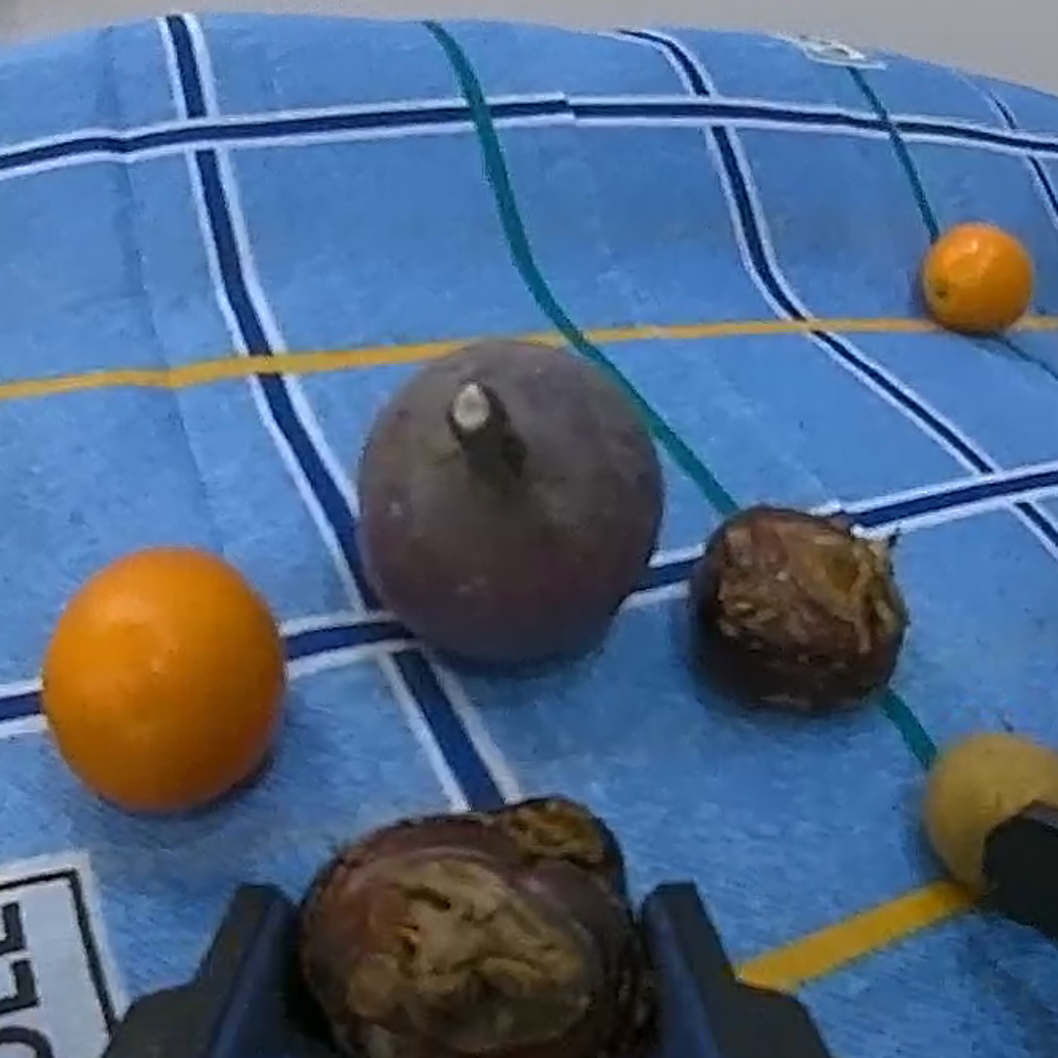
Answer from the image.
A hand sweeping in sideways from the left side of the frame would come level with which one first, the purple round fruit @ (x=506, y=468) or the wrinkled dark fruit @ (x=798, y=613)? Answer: the purple round fruit
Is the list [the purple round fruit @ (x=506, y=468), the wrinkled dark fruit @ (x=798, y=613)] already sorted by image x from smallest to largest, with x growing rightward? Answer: yes
